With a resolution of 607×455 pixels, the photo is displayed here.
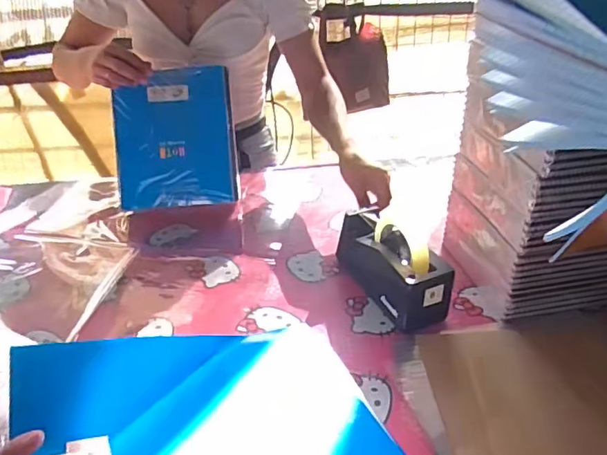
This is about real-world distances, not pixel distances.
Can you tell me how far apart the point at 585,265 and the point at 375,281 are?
277mm

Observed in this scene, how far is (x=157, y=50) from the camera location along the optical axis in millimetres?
1048

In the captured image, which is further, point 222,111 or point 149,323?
point 222,111

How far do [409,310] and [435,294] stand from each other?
0.045 meters

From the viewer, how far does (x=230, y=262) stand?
876 millimetres

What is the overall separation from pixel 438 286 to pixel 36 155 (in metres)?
1.438

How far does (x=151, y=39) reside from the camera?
105.5cm

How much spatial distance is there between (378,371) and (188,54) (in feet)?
2.364

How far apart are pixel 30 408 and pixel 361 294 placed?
1.737 feet

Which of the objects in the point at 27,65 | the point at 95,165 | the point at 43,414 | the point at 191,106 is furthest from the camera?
the point at 95,165

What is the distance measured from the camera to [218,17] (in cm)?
101.4

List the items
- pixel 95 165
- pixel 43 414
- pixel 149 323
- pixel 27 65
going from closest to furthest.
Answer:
pixel 43 414 < pixel 149 323 < pixel 27 65 < pixel 95 165

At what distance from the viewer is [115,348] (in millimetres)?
405

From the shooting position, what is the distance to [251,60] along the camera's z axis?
1.099 metres

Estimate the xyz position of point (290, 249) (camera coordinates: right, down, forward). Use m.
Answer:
(-0.023, 0.039, 0.903)

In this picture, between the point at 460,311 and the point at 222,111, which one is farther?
the point at 222,111

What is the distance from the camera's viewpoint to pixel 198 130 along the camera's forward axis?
0.973m

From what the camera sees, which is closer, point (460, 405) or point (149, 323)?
point (460, 405)

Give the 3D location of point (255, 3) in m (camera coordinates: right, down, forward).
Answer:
(-0.094, -0.437, 1.023)

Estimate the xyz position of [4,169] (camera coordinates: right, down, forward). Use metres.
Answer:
(-0.960, -0.185, 1.688)

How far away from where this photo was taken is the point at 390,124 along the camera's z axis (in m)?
1.929

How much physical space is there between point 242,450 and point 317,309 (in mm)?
410

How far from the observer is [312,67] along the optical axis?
3.640 ft
